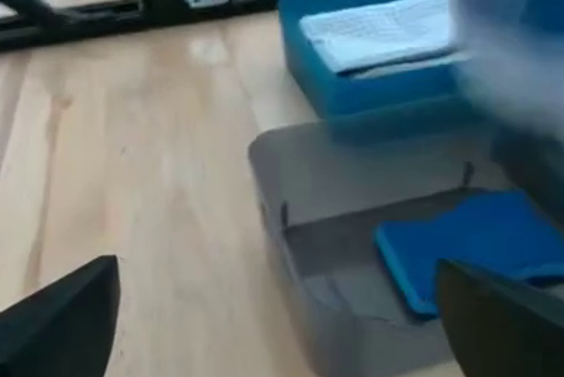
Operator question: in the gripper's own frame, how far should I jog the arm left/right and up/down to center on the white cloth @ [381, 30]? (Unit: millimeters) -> It's 121 mm right and 47 mm up.
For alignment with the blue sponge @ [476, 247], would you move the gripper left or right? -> For the blue sponge @ [476, 247], it's right.
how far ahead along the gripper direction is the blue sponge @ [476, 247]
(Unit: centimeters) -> About 16.7 cm.
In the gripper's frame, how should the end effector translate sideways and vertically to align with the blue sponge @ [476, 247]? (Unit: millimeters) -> Go 136 mm right and 76 mm down.
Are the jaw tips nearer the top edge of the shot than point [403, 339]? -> Yes.
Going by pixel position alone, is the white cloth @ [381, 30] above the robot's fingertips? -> Yes.
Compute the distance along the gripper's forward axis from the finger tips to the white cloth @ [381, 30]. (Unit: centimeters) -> Around 37.2 cm to go.
